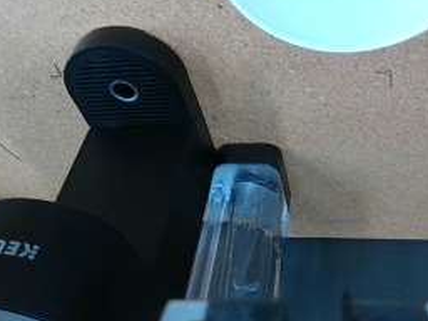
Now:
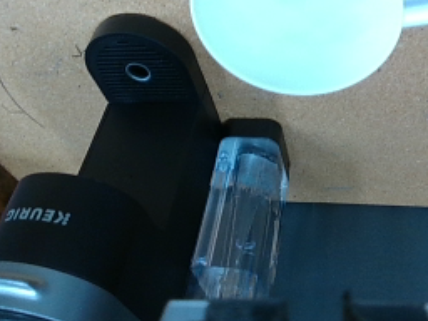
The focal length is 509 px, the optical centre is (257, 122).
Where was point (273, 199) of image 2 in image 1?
[274, 235]
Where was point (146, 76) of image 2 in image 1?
[132, 95]
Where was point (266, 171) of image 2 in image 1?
[266, 201]
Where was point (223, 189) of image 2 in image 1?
[217, 223]
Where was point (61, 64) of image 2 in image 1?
[38, 86]
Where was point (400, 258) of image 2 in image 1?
[414, 298]
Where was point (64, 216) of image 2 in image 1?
[31, 249]
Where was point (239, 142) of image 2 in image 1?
[236, 170]
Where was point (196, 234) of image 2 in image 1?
[189, 275]
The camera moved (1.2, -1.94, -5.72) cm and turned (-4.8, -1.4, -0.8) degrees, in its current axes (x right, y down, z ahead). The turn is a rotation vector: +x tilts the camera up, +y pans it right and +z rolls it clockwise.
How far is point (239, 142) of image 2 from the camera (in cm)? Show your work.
In image 1: (236, 170)
Lens distortion: small
With the camera's turn undone = (236, 170) rotated by (4.8, 1.4, 0.8) degrees = (248, 127)
Disparity in y = 127 - 142 = -15 px
Pixels from centre = 127 - 122 = 5 px
Depth = (focal length * move down - pixels from centre * move ahead) / disparity = (509 * (-1.94) - 5 * (-5.72)) / (-15) = (-987.46 - (-28.6)) / (-15) = -958.86 / (-15) = 63.9 cm
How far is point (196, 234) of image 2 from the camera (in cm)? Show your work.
In image 1: (189, 275)
Lens distortion: small
With the camera's turn undone = (189, 275) rotated by (4.8, 1.4, 0.8) degrees = (201, 228)
Disparity in y = 228 - 234 = -6 px, too small to triangulate
Depth by eye: about 57.7 cm
